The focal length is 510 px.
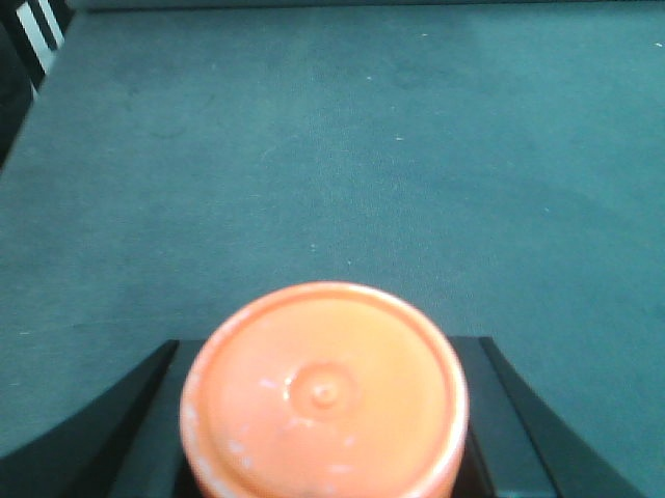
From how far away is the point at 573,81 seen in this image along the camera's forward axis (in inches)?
25.71

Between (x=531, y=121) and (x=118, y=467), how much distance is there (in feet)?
2.017

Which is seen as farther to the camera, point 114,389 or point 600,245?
point 600,245

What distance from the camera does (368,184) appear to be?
53.9cm

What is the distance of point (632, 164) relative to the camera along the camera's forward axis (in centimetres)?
56.1

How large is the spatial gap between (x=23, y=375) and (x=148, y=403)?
38.8cm

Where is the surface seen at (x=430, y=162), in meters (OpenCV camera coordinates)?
(0.119, -0.070, 0.560)

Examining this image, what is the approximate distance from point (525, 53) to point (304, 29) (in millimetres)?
300

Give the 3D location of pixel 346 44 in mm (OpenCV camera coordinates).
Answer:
(34, -248, 700)

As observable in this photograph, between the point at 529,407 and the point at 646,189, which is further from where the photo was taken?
the point at 646,189

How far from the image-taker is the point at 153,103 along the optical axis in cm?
62.3

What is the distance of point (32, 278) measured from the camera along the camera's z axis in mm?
467

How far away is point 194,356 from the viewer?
100 millimetres

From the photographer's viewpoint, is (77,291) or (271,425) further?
(77,291)

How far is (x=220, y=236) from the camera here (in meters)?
0.495

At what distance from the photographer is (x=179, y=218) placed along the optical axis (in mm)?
509

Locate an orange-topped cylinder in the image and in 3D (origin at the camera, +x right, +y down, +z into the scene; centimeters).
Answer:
[323,389], at (0.0, 2.7, 8.6)

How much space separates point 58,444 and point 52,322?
0.410m
